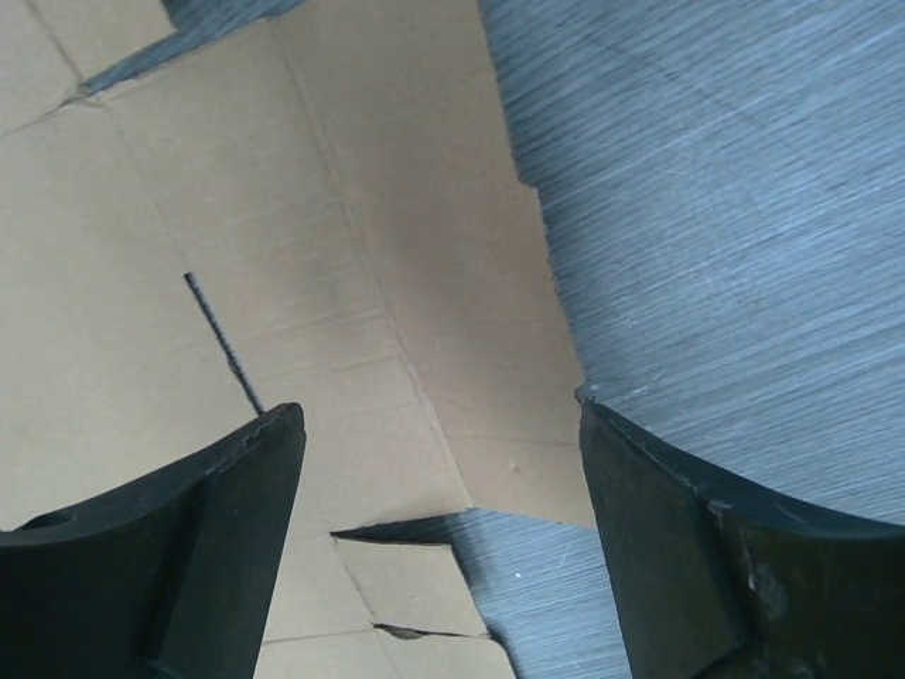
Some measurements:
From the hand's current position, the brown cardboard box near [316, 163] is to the left.
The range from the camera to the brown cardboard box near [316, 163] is 0.169m.
